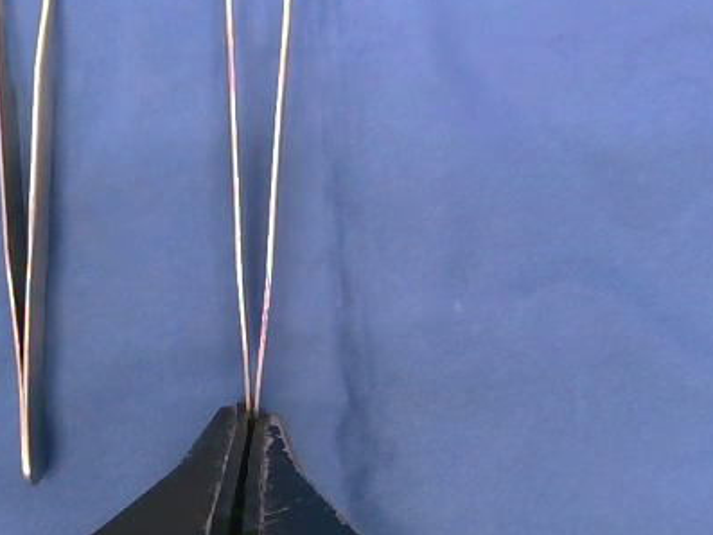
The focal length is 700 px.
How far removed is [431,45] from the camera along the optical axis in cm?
15.2

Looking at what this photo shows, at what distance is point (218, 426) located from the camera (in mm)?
127

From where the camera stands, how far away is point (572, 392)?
159mm

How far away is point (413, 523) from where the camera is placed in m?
0.155

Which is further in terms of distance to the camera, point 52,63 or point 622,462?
point 622,462

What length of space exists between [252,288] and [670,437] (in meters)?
0.100

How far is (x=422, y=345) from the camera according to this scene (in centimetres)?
15.4

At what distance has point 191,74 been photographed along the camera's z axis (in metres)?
0.145

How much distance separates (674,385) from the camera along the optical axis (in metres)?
0.163

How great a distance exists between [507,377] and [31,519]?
10.9cm

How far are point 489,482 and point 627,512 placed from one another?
0.110 feet

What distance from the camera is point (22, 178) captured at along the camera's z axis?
141mm

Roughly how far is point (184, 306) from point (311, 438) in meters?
0.040

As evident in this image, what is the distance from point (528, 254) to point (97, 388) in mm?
98

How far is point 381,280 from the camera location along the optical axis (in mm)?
152

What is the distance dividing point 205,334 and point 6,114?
0.201 feet

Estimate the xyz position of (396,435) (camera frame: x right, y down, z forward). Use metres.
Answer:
(0.009, 0.037, 0.154)

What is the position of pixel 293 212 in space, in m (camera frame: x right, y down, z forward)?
(-0.014, -0.011, 0.149)

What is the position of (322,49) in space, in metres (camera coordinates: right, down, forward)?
(-0.007, -0.045, 0.149)
